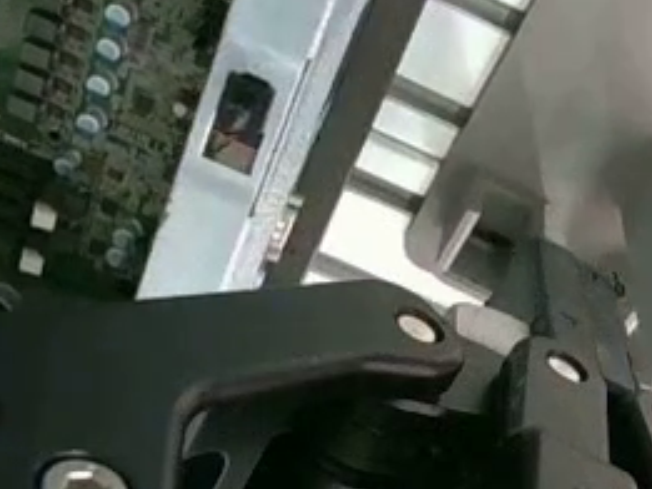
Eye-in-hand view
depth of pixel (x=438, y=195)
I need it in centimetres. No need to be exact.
38 centimetres, roughly.

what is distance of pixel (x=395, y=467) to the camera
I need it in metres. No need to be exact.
That's 0.11 metres.

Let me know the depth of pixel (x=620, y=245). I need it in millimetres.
370 millimetres from the camera.

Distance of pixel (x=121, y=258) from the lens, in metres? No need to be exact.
I'd say 0.39 metres.

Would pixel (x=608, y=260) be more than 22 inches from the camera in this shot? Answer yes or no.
No.

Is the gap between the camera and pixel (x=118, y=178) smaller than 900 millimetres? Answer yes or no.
Yes.

